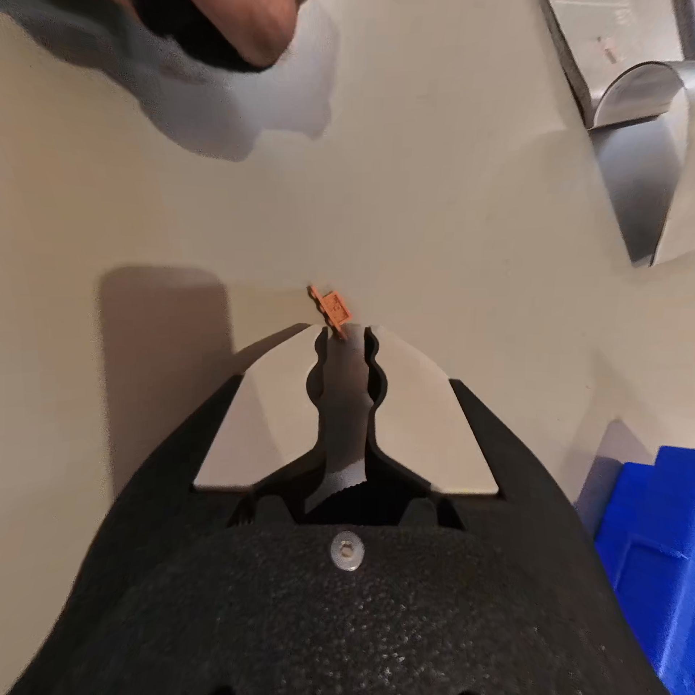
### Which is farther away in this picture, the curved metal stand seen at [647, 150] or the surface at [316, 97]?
the curved metal stand seen at [647, 150]

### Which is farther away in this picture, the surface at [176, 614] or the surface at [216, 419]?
the surface at [216, 419]

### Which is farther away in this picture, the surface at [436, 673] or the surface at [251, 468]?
the surface at [251, 468]

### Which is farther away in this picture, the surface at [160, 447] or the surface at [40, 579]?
the surface at [40, 579]

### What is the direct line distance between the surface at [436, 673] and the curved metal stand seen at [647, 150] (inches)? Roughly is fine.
16in

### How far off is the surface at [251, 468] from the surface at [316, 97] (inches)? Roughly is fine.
7in

